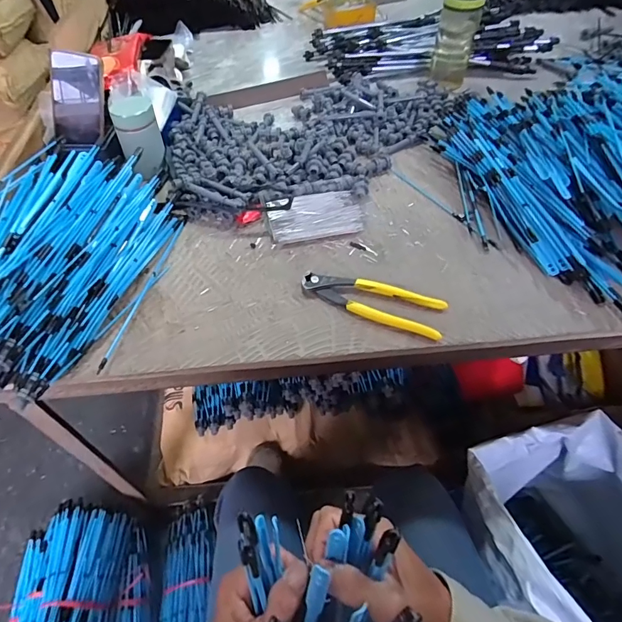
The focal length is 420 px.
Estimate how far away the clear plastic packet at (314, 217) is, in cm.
61.3
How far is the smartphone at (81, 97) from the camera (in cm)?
65.4
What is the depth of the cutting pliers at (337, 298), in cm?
50.9
